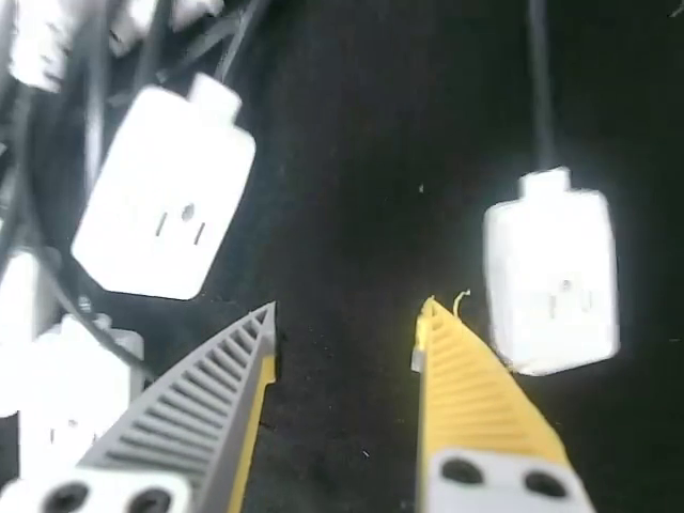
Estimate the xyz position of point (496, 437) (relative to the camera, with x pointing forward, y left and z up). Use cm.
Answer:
(8.3, -2.8, -3.2)

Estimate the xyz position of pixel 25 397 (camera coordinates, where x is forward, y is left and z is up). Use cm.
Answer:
(14.0, 8.8, -4.3)

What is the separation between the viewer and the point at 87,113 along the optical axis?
12.6cm

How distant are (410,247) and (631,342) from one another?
0.265 ft

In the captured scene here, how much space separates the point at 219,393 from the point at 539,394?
117 millimetres

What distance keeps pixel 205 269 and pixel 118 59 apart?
2.35 inches

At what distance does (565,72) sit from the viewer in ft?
0.45

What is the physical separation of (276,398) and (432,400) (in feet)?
0.26

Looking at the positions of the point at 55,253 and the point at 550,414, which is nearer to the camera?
the point at 55,253

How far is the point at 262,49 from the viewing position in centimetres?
13.5

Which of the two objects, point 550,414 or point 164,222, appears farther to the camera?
point 550,414

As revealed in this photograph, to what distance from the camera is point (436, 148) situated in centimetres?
14.3

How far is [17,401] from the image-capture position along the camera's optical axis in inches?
5.56

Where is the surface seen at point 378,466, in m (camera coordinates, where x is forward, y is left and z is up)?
(0.169, -0.017, -0.075)

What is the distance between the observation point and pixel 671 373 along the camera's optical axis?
0.16m

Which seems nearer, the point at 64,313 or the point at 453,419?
the point at 453,419

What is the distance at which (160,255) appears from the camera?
0.12 meters

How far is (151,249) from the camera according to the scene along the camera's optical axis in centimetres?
12.3

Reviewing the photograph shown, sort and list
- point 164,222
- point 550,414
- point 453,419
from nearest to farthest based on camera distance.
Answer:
point 453,419, point 164,222, point 550,414

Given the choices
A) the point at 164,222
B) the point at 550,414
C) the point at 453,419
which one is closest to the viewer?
the point at 453,419

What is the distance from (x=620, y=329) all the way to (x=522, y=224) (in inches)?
2.53

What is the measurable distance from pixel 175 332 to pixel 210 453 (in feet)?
0.26

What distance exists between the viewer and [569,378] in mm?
163
